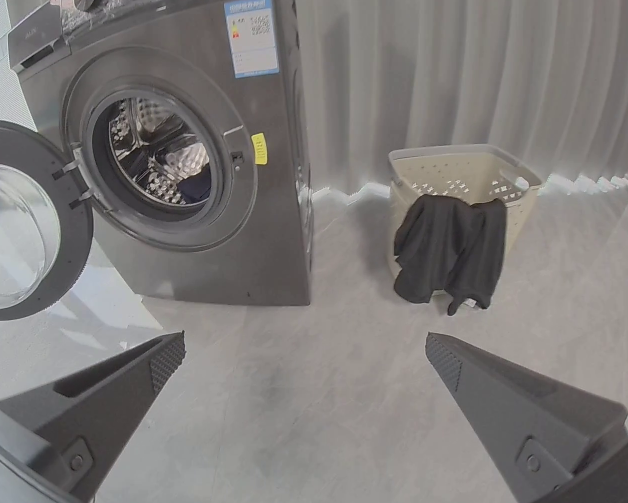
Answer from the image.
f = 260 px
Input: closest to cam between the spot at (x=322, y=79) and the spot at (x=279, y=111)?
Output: The spot at (x=279, y=111)
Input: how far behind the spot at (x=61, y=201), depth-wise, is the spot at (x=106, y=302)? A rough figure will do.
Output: Roughly 356 millimetres
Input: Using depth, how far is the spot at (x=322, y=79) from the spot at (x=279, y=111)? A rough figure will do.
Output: Roughly 618 millimetres
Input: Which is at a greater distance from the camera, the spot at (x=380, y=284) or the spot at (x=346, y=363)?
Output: The spot at (x=380, y=284)
